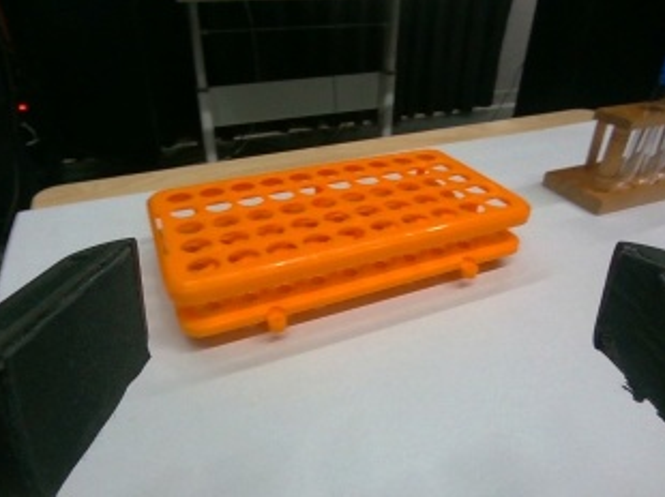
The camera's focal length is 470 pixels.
distance camera the wooden rack at (586, 183)
(Unit: inches) Just the number. 16.8
Checking: how far is the orange rack at (284, 243) from my camera right now in inches? Just the number. 10.9
Sanity check: how long is the orange rack at (284, 243) really in inches? Just the number. 9.4
